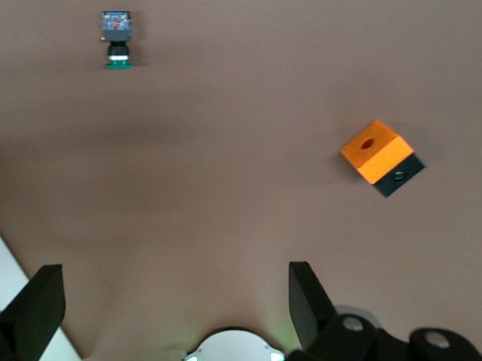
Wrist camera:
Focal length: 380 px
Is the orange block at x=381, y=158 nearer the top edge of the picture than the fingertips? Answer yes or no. yes
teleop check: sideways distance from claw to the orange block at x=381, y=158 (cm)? right 26.2
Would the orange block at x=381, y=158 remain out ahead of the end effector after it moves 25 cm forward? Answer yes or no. yes
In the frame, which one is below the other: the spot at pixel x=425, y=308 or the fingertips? the spot at pixel x=425, y=308
